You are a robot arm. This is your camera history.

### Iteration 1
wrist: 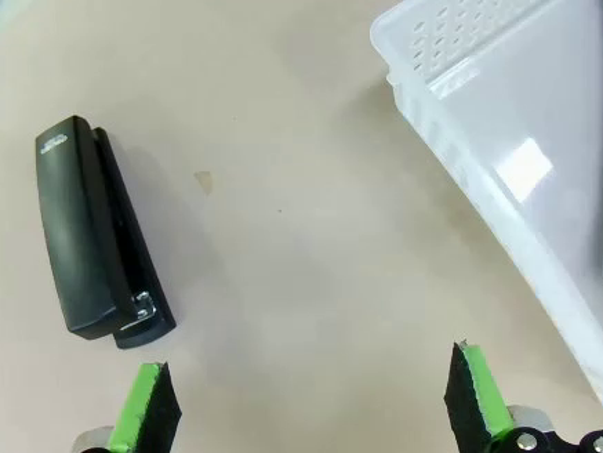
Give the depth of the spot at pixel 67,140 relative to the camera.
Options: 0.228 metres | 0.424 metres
0.228 metres
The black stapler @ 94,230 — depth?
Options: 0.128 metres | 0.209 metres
0.209 metres
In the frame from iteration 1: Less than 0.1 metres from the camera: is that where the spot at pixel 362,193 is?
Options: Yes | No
No
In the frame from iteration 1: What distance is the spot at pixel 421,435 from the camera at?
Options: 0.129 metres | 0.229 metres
0.229 metres

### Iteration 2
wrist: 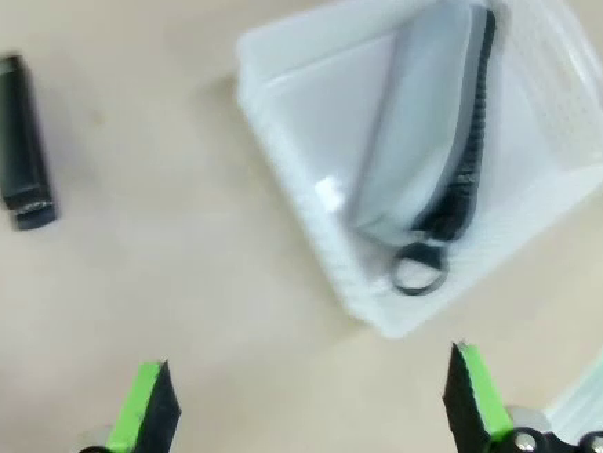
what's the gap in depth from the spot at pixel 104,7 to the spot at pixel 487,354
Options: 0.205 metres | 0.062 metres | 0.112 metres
0.062 metres
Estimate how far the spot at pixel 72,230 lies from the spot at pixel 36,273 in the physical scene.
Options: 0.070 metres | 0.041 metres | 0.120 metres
0.041 metres
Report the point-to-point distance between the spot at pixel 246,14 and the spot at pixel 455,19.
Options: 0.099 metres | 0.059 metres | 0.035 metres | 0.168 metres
0.168 metres
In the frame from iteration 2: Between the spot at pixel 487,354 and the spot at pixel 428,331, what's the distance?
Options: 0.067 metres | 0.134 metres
0.067 metres
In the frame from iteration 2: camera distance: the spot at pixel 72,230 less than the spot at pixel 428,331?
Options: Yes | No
Yes
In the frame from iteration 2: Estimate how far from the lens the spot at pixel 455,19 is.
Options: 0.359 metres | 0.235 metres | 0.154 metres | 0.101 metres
0.359 metres
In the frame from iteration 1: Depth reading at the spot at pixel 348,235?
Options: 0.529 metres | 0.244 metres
0.244 metres
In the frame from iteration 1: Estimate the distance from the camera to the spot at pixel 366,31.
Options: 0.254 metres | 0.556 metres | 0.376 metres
0.254 metres
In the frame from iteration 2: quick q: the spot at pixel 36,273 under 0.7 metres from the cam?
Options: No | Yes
Yes
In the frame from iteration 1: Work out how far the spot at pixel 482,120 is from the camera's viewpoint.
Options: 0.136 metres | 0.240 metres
0.240 metres
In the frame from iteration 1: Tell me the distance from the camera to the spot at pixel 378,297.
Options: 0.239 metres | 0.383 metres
0.239 metres
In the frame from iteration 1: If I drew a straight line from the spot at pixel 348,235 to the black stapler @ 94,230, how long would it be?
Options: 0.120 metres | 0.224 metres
0.120 metres
